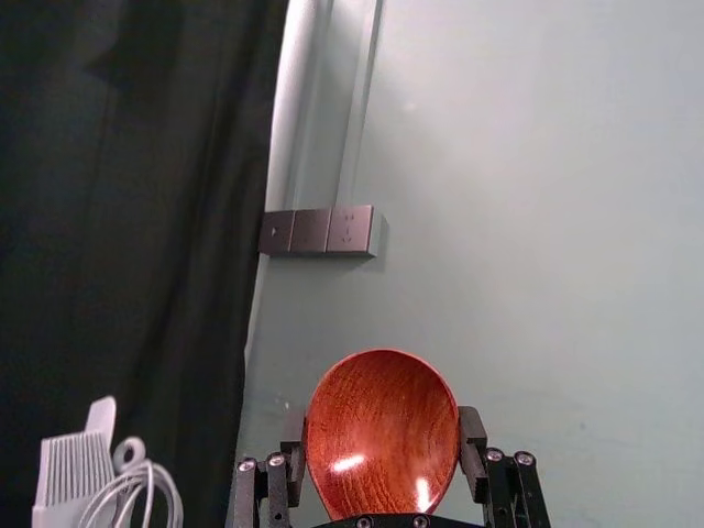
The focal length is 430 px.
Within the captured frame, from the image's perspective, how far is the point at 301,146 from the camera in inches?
36.31

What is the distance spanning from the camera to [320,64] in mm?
943

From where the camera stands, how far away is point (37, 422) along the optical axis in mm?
641

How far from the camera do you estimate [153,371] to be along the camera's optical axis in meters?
0.754

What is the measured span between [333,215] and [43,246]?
45.6 cm

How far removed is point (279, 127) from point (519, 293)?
0.599 meters

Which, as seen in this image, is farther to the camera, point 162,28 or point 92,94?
point 162,28

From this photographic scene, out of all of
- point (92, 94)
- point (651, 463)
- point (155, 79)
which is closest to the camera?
point (651, 463)

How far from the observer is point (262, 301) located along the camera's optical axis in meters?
0.890

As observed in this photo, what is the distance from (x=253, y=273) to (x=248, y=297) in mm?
49

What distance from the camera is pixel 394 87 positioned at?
0.833m

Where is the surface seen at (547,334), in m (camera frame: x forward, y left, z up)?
(0.615, -0.280, -0.100)

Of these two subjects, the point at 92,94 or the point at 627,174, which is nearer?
the point at 627,174

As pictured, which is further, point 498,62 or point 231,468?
point 231,468

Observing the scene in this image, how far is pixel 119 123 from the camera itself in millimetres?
731

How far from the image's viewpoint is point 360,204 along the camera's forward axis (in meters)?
0.818

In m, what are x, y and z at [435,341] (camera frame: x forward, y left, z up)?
(0.695, -0.135, -0.123)

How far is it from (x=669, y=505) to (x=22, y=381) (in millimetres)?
876

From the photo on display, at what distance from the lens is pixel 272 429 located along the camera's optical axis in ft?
2.679

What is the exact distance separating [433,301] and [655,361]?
30.6 centimetres

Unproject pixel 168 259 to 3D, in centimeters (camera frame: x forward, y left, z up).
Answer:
(76.9, 32.4, 1.1)

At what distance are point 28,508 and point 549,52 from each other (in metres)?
1.063

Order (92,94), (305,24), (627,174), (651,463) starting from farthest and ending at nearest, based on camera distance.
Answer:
(305,24) > (92,94) > (627,174) > (651,463)
